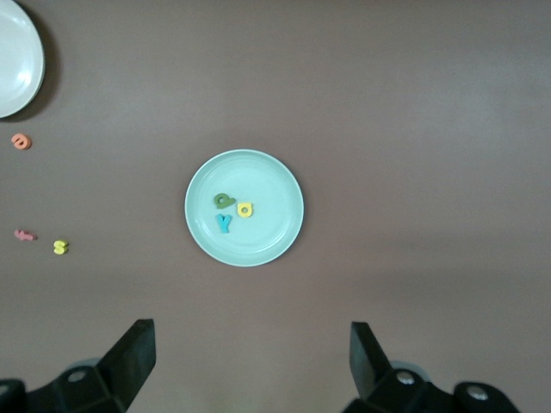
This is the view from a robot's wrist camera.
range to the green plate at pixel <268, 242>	58.5 centimeters
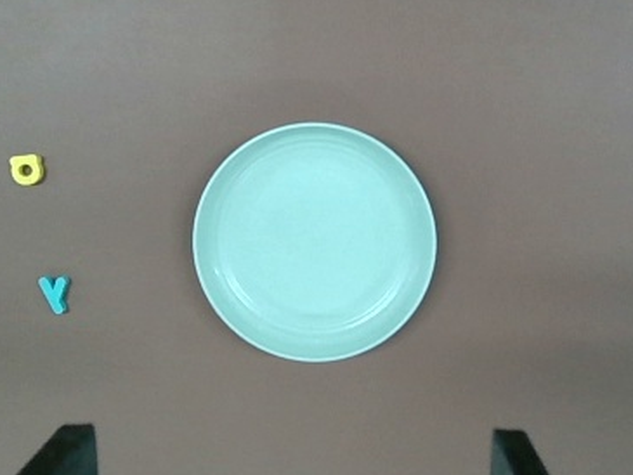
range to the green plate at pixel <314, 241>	57.1 centimeters
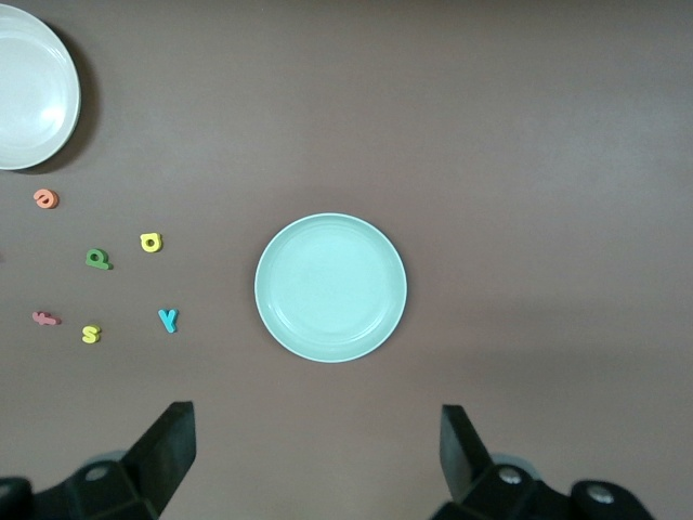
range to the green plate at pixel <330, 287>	57.0 centimeters
